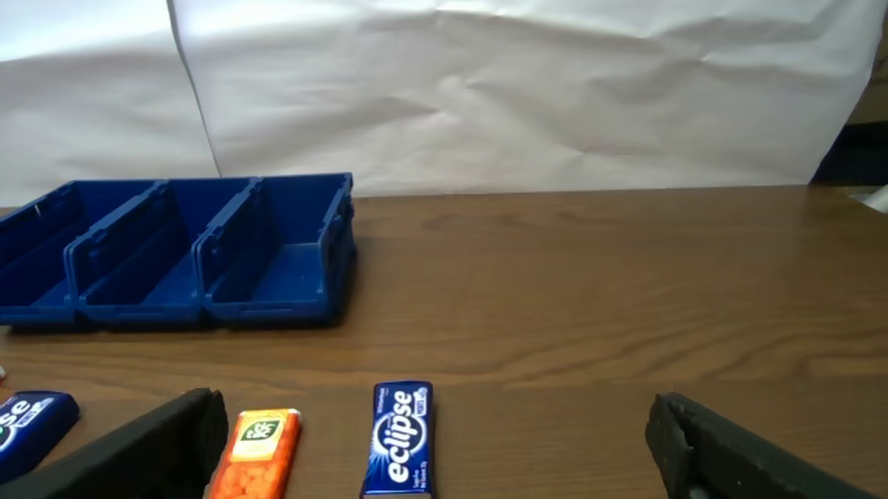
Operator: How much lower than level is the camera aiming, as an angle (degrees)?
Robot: 30 deg.
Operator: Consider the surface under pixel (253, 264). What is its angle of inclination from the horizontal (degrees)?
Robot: 87 deg.
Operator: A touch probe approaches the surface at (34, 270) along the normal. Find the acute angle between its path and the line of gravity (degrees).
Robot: 89 deg.
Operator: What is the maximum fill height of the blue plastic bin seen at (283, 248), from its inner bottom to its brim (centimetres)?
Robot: 7.9 cm.
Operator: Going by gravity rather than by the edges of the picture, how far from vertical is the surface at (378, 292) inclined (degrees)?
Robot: 90 deg.
